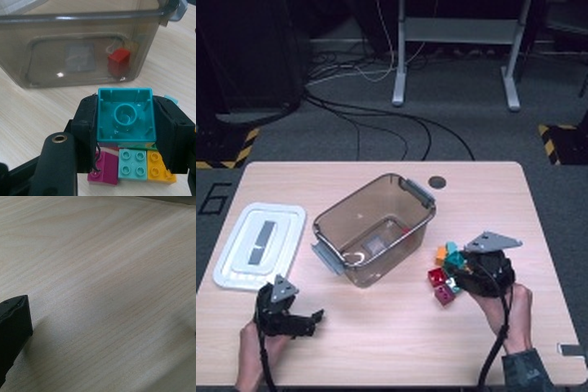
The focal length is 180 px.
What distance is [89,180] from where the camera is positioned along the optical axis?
0.181m

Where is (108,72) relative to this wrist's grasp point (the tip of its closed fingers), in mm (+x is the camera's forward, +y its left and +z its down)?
(143, 1, -43)

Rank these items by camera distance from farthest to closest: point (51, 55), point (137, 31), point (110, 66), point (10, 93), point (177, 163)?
point (10, 93) > point (110, 66) > point (51, 55) > point (137, 31) > point (177, 163)

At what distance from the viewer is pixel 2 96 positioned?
0.905 ft

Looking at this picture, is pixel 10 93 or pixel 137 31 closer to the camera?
pixel 137 31

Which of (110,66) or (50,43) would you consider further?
(110,66)

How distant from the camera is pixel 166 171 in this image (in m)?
0.188

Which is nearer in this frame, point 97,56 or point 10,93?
point 97,56

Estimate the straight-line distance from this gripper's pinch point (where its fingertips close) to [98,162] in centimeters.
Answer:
10.3

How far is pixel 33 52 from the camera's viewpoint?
0.211m

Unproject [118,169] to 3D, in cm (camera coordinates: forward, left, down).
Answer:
(19.3, -2.3, 7.8)

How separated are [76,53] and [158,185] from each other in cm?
18.4

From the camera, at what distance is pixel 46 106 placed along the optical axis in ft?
0.866

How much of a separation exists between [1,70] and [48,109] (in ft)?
0.384

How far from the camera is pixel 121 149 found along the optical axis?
0.206 m

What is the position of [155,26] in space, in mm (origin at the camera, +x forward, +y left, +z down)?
(187, -62, -77)

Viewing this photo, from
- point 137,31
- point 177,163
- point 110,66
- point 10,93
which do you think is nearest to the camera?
point 177,163

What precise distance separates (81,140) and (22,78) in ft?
0.698

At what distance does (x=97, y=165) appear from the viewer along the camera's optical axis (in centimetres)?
19.0

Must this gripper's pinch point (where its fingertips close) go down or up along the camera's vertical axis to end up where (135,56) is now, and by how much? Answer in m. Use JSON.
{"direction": "up", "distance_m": 0.060}

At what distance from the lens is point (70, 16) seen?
0.162m

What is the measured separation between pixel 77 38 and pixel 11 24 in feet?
0.209

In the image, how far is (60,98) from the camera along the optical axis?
27.1cm

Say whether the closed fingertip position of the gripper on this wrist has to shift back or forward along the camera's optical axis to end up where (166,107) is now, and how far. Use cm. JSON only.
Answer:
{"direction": "back", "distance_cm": 2.8}

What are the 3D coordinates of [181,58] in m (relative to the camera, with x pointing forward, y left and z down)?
(0.311, -0.151, -0.072)

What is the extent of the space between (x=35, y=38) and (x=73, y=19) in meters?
0.053

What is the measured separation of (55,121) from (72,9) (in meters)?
0.207
